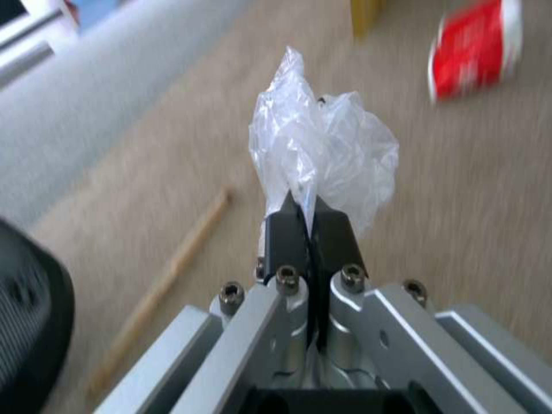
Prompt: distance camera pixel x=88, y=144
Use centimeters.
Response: 79.3 cm

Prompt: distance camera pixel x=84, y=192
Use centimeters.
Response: 61.6 cm

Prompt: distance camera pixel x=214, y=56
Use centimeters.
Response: 86.4 cm

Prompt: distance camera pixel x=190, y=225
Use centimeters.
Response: 42.2 cm

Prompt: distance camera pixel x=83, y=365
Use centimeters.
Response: 33.3 cm

